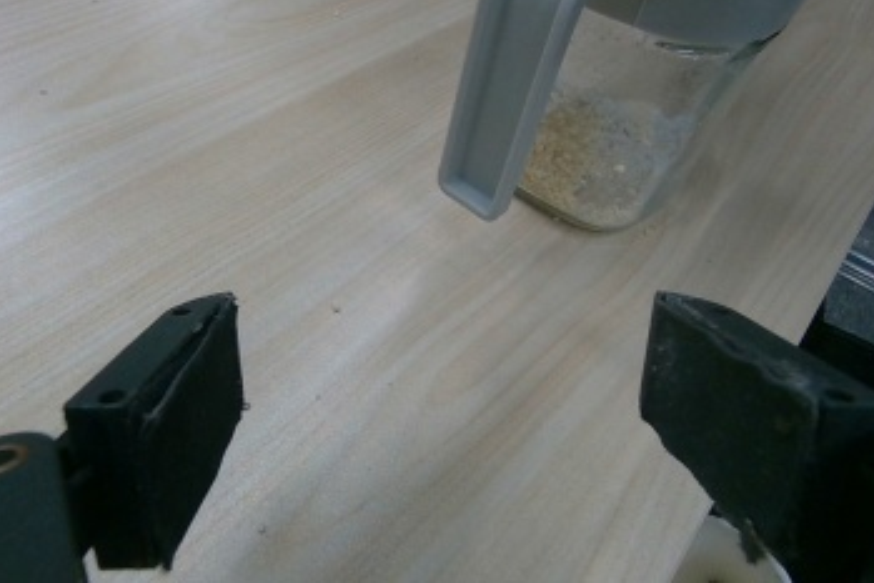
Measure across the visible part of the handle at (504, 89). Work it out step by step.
Physical size ≈ 2.1 cm
Opposite edges: (464, 75), (544, 104)
Apparent size = √((544 - 464)² + (104 - 75)²) = 85 px
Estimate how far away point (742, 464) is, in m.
0.070
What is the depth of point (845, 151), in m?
0.227
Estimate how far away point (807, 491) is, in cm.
6.1
